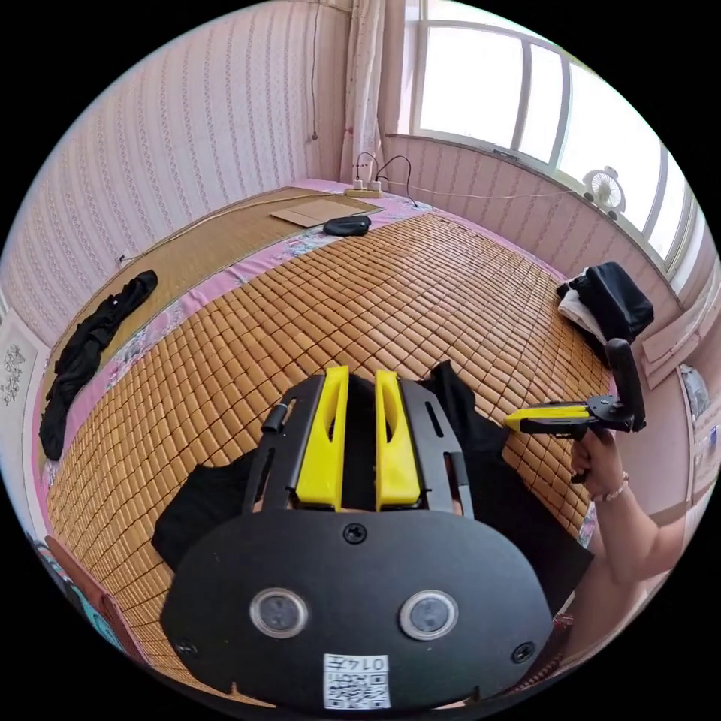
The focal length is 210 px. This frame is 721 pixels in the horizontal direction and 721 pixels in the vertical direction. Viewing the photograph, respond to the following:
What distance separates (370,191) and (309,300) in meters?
0.96

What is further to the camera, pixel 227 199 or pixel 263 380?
pixel 227 199

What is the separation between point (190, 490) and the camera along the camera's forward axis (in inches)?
8.86

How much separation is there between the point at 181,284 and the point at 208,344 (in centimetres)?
38.5

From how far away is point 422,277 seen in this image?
504 millimetres

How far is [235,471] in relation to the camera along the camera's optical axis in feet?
0.80

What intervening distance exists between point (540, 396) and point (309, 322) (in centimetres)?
48.1

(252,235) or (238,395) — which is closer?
(238,395)

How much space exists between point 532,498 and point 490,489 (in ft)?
0.28

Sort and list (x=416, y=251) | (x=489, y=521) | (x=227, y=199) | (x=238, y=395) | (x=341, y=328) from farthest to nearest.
(x=227, y=199)
(x=416, y=251)
(x=341, y=328)
(x=238, y=395)
(x=489, y=521)

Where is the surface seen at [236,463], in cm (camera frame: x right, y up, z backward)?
(-17.7, -13.6, -25.0)

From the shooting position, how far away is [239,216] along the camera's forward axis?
33.11 inches

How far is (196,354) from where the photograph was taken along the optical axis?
362mm

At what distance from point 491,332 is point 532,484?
31.1 cm

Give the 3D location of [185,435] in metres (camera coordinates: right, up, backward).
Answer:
(-0.299, -0.116, -0.272)

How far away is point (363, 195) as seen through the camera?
94.1cm

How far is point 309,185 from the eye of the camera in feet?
3.80

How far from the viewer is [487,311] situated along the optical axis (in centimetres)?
44.6

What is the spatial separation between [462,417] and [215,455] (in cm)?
38.4

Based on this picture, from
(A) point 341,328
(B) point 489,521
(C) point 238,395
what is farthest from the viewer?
(A) point 341,328

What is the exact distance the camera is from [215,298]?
460 mm

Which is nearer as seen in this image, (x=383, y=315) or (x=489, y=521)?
(x=489, y=521)

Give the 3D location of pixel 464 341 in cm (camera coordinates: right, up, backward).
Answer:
(20.2, 5.1, -38.8)
